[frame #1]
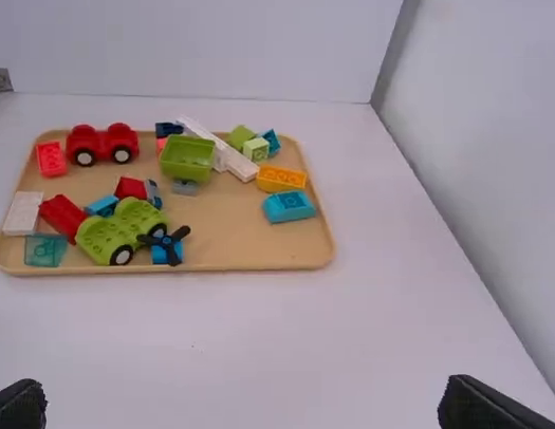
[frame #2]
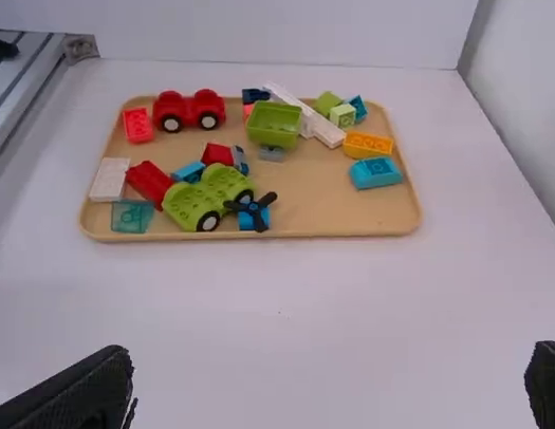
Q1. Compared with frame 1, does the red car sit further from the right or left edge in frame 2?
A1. left

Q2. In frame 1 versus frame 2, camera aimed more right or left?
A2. right

